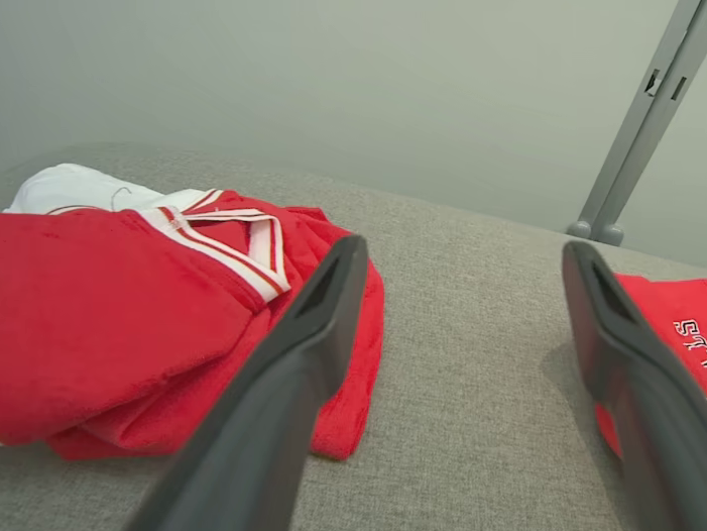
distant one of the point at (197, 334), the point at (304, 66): The point at (304, 66).
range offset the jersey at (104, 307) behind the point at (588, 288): 11.7 cm.
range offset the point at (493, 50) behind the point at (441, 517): 34.4 cm.
